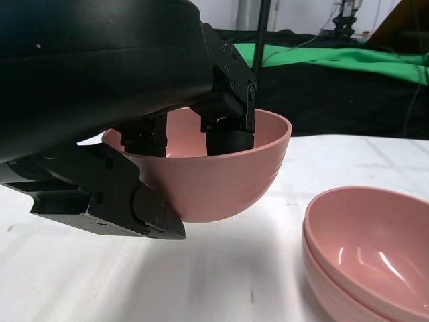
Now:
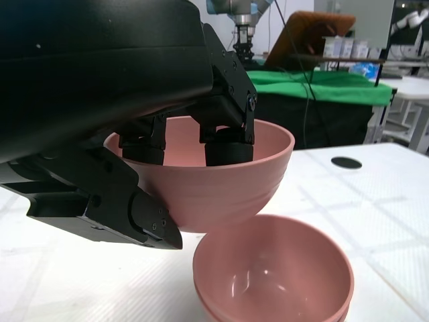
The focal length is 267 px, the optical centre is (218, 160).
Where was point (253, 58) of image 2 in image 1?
[352, 36]
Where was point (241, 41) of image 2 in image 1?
[344, 15]
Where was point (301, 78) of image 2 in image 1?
[416, 60]
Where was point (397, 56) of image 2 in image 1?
out of view
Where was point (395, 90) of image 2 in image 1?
out of view
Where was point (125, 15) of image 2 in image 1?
on the gripper
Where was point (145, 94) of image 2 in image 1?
on the gripper
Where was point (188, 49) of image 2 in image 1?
on the gripper
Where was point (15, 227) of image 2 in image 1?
hidden
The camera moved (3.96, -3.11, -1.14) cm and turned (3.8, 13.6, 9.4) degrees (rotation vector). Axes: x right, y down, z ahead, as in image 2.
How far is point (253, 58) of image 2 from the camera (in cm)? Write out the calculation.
Same point in image 1: (352, 36)
Lens distortion: small
With the camera's turn undone = (352, 36) rotated by (-3.8, -13.6, -9.4) degrees = (260, 52)
Disparity in x = 260 - 253 = 7 px, too small to triangulate
Depth: about 141.0 cm
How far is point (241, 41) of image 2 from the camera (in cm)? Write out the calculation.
Same point in image 1: (344, 15)
Lens distortion: small
With the camera's turn undone = (344, 15) rotated by (-3.8, -13.6, -9.4) degrees = (250, 34)
Disparity in x = 250 - 241 = 9 px, too small to triangulate
Depth: about 123.8 cm
